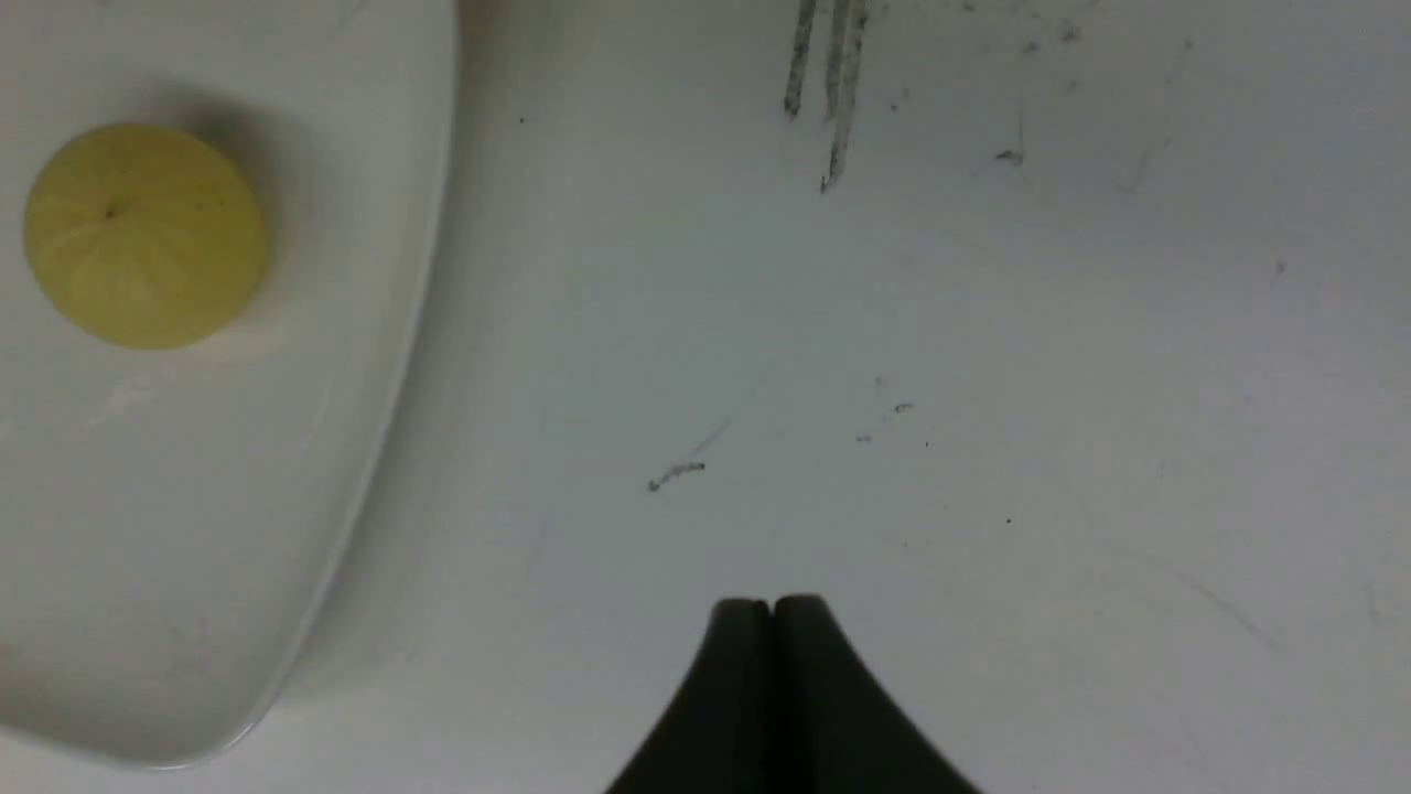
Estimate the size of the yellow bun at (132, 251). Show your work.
Real size ~ 5.7 cm
Opposite edges: (74, 325), (215, 148)
Size in the image = sqrt((215 - 74)**2 + (325 - 148)**2) = 226 px
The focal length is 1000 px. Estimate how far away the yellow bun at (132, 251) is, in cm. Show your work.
Depth = focal length * real size / size in the image = 1000 * 5.7 / 226 = 25.2 cm
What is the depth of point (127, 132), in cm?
25.3
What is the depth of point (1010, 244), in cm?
25.9
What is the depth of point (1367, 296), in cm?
25.1
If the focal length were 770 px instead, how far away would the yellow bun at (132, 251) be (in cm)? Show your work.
Depth = focal length * real size / size in the image = 770 * 5.7 / 226 = 19.4 cm
